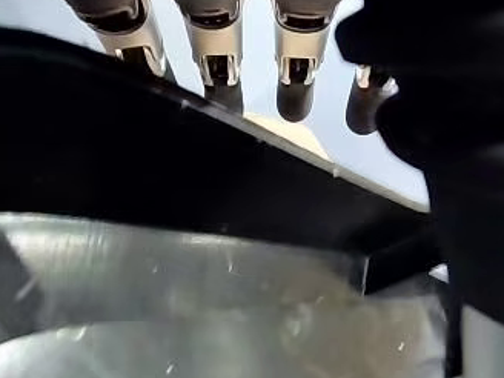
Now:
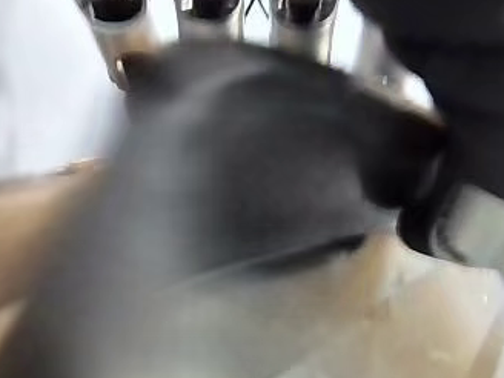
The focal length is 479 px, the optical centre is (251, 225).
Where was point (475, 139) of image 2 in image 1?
on the gripper
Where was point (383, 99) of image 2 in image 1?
moved
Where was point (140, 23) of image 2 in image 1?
on the gripper
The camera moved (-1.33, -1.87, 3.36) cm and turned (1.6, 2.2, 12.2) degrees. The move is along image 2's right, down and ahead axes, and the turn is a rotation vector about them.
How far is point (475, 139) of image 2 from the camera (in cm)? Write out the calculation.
Same point in image 1: it moves with the camera, so can't triangulate
Depth by eye ≈ 7.5 cm
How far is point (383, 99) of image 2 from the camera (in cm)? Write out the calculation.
Same point in image 1: it moved, so can't triangulate
Depth by eye ≈ 10.2 cm
